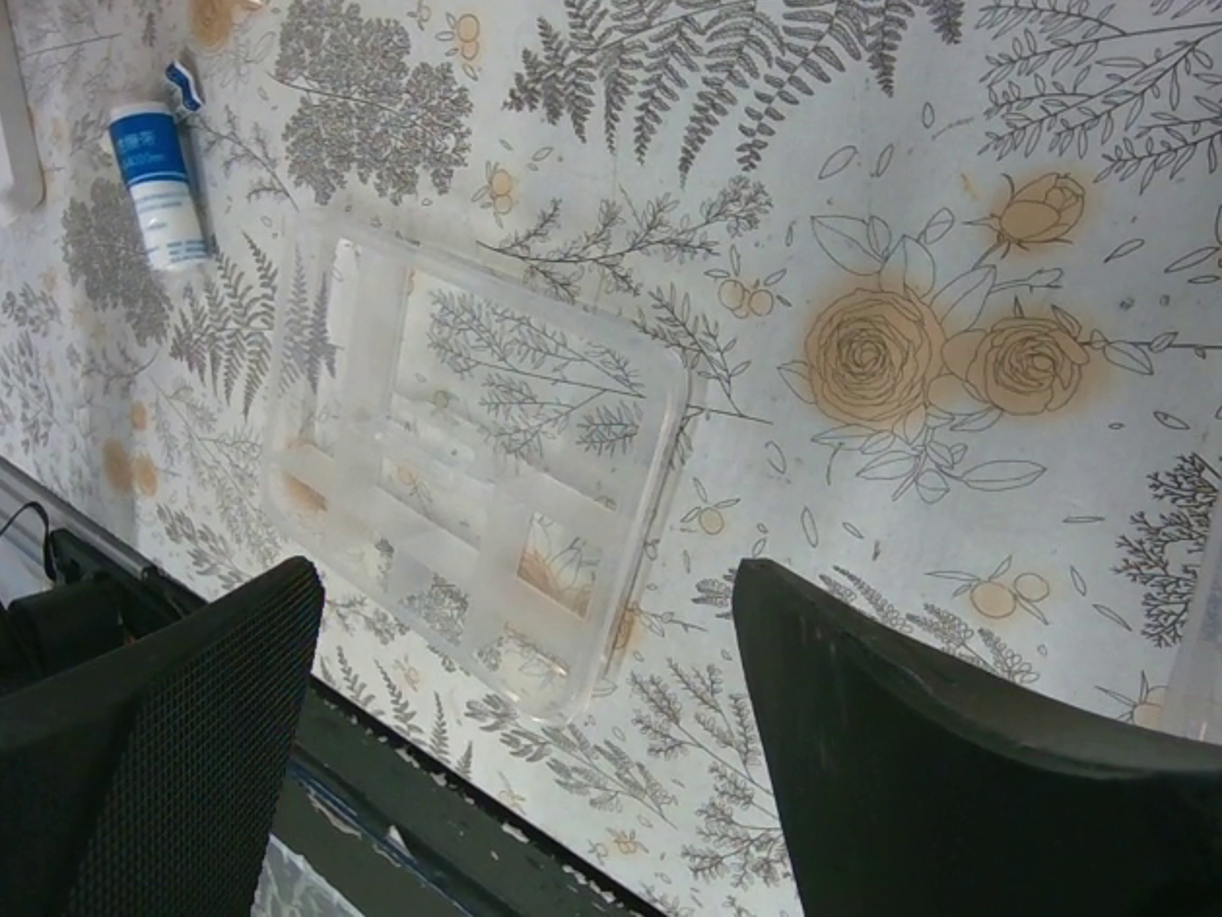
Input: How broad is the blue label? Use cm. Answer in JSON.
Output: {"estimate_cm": 3.2}
